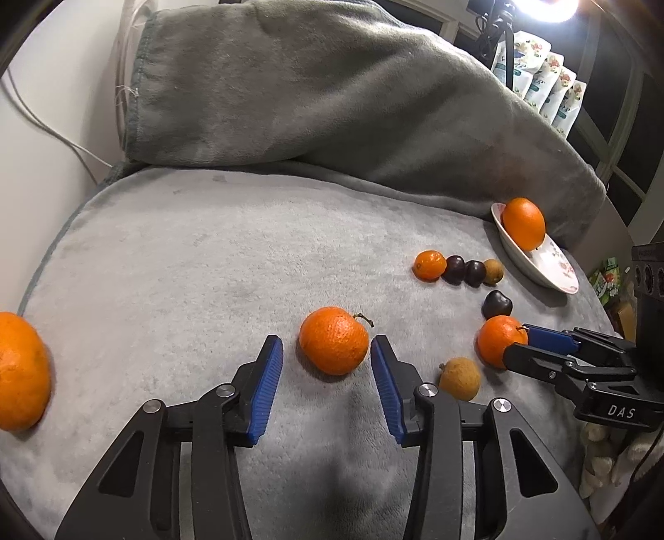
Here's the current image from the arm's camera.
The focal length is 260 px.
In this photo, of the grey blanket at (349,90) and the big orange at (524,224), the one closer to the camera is the grey blanket.
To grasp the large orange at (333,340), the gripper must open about 4 cm.
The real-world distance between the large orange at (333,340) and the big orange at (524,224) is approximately 31 cm.
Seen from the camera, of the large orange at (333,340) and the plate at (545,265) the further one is the plate.
